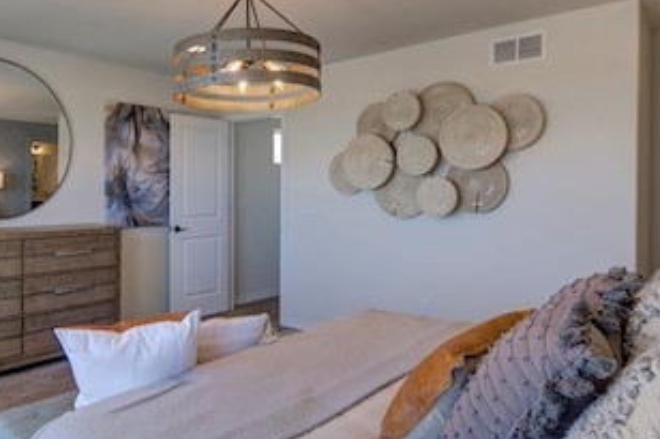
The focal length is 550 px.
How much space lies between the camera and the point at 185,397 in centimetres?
146

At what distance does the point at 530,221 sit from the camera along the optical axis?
13.6ft

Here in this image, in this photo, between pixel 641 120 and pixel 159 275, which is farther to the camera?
pixel 159 275

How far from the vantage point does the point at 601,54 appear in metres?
3.90

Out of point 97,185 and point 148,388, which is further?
point 97,185

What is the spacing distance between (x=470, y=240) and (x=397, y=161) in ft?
2.68

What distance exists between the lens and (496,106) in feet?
13.8

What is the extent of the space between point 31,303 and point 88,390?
7.73 ft

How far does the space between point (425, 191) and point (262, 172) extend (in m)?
2.87

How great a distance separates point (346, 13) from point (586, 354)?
3.07 metres

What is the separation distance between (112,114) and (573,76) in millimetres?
3484

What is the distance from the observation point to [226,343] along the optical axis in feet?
6.48

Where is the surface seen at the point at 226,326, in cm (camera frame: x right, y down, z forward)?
(-41, 41, 203)

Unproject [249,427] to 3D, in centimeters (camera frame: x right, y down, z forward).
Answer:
(-21, 52, 133)

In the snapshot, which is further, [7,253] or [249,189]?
[249,189]

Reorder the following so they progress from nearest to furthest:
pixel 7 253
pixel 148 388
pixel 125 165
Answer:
1. pixel 148 388
2. pixel 7 253
3. pixel 125 165

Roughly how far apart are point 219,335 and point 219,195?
3.78 meters

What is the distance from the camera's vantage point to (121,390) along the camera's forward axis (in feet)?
5.13

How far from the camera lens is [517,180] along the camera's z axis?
417 centimetres

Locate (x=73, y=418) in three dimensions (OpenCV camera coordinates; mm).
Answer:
(-663, 516, 1295)

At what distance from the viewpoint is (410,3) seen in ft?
11.8

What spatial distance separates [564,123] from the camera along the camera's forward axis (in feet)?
13.2

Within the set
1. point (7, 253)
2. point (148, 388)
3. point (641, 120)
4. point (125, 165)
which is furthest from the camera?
point (125, 165)
